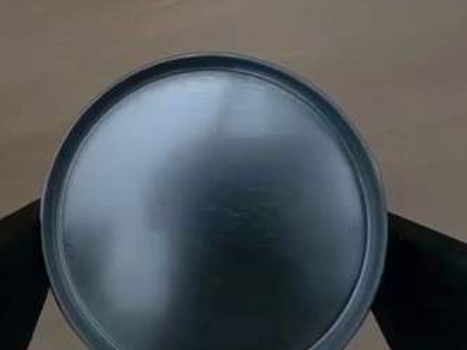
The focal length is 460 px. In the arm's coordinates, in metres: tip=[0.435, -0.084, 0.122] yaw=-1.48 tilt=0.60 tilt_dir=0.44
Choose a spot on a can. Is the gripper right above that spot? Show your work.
Can: at (213, 222)
Spot straight below the gripper: (213, 227)
Gap right in the picture ≈ 0.003 m
Gap up in the picture ≈ 0.000 m
Picture right, in the arm's axes = (cos(yaw), sin(yaw)) = (cos(-1.48), sin(-1.48)) = (0.091, -0.996)
Picture up, in the arm's axes = (-sin(yaw), cos(yaw)) = (0.996, 0.091)
Move = gap right × picture right + gap up × picture up = 0.003 × (0.091, -0.996) + 0.000 × (0.996, 0.091) = (0.000, -0.003) m
Goal = tip + move = (0.435, -0.084) + (0.000, -0.003) = (0.435, -0.087) m
Distance to move = √(0.000² + (-0.003)²) = 0.003 m
Lined up (within 0.02 m)? 0.003 < 0.02, so yes
